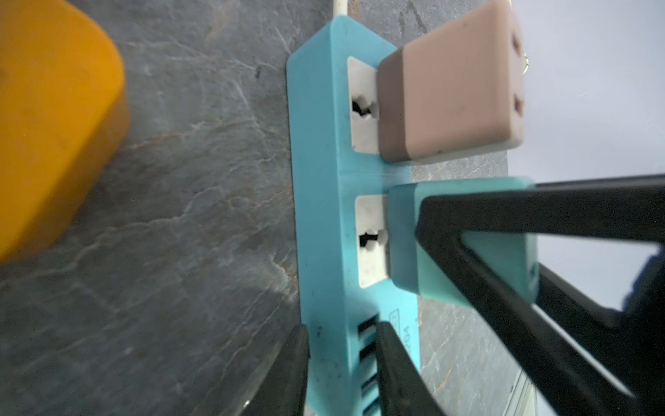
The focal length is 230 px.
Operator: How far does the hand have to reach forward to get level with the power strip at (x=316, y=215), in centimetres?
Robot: 2.2 centimetres
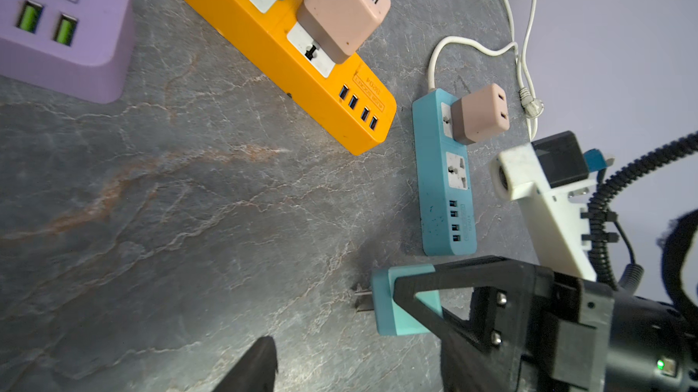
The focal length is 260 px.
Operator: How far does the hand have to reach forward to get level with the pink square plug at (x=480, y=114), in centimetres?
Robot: 19.2 centimetres
